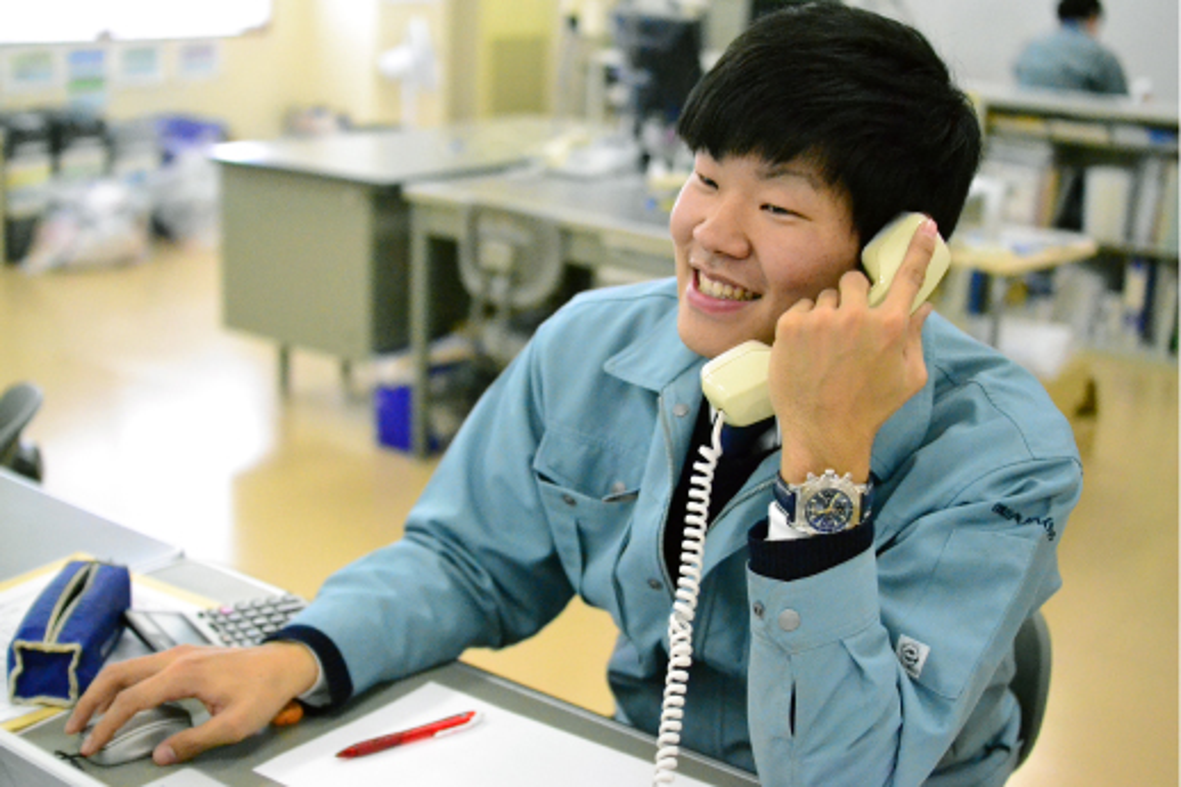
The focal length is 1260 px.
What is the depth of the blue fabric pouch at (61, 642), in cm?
114.6
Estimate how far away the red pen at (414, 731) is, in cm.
110.4
